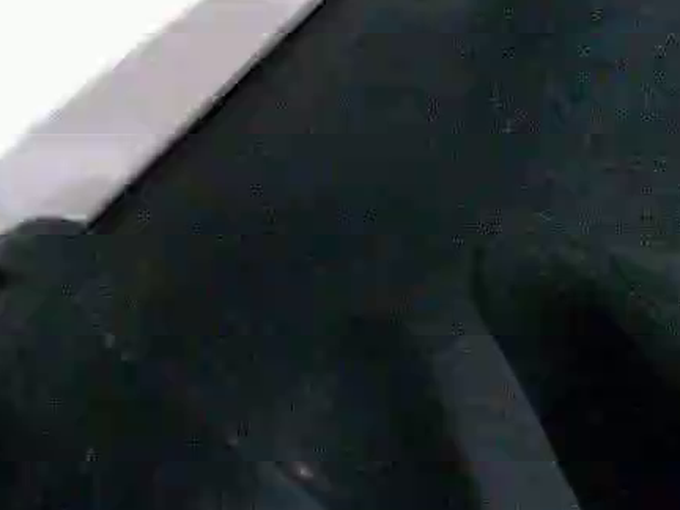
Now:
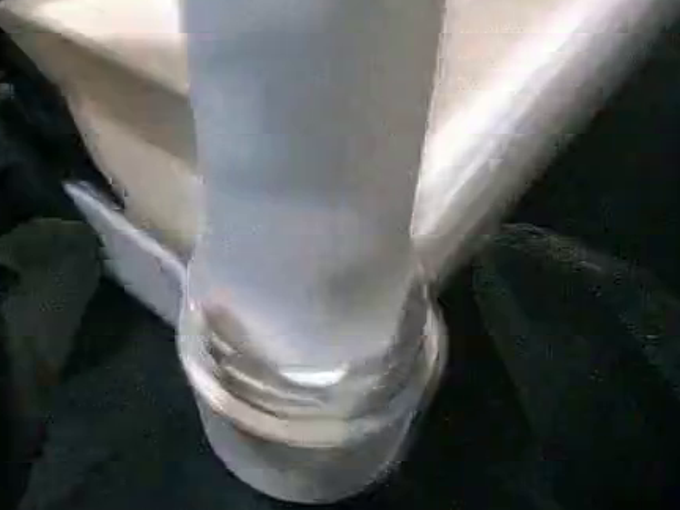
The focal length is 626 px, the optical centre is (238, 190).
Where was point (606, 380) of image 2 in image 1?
on the gripper
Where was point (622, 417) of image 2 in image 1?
on the gripper
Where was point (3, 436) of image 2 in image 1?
on the gripper
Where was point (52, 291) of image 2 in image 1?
on the gripper
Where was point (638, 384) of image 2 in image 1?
on the gripper
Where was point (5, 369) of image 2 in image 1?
on the gripper
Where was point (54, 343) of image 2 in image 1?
on the gripper
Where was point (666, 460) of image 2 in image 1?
on the gripper
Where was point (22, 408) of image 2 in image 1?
on the gripper
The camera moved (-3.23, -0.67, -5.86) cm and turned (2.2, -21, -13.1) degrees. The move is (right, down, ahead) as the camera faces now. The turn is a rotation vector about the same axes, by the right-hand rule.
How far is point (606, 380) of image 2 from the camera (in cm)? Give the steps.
In image 1: it moves with the camera, so can't triangulate
Estimated depth ≈ 7.3 cm
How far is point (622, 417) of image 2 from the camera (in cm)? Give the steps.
In image 1: it moves with the camera, so can't triangulate
Estimated depth ≈ 7.1 cm
